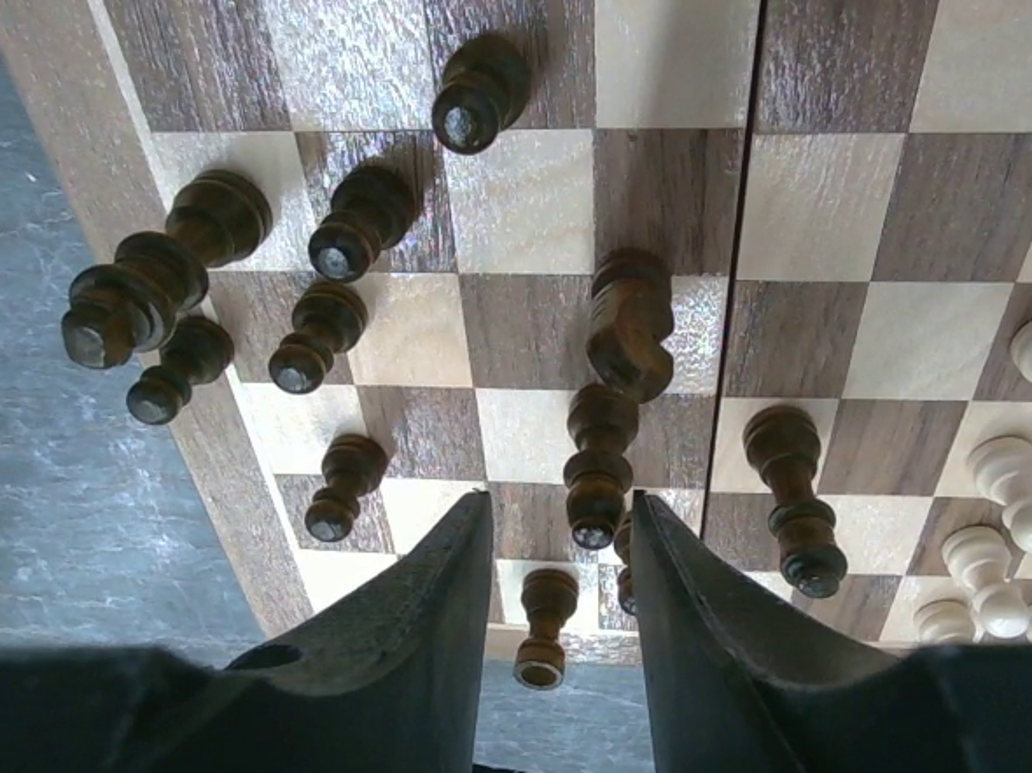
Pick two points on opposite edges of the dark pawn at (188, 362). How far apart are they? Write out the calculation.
Actual size ≈ 2.9 cm
Endpoints: (142, 421), (218, 325)
Size in pixels = √((218 - 142)² + (421 - 325)²) = 122 px
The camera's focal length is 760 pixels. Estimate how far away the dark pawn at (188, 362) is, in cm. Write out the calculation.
Depth = focal length · actual size / size in pixels = 760 · 2.9 / 122 = 18.1 cm
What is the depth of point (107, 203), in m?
0.161
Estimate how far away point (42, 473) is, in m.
0.250
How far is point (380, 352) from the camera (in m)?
0.179
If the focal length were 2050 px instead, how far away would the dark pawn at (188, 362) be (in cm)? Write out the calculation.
Depth = focal length · actual size / size in pixels = 2050 · 2.9 / 122 = 48.7 cm
